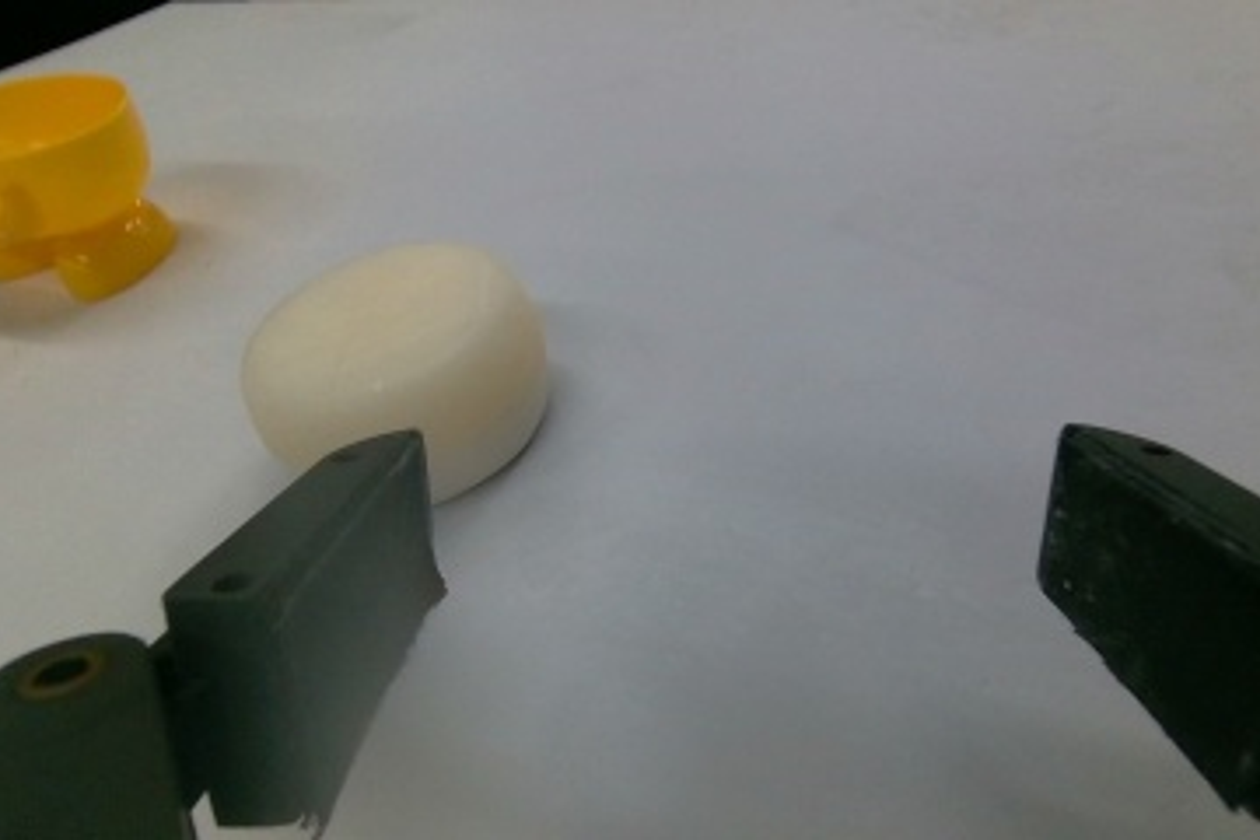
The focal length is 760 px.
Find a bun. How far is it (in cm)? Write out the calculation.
Location: (400, 365)
Opposite edges: (268, 446), (537, 311)
Span in pixels = sqrt((537 - 268)**2 + (446 - 311)**2) = 301 px
True span ~ 6.4 cm
Distance = focal length * true span / span in pixels = 760 * 6.4 / 301 = 16.2 cm
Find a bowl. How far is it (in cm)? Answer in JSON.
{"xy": [40, 173], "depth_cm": 24.4}
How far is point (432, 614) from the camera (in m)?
0.154
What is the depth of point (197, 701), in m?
0.064
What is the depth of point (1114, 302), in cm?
18.5
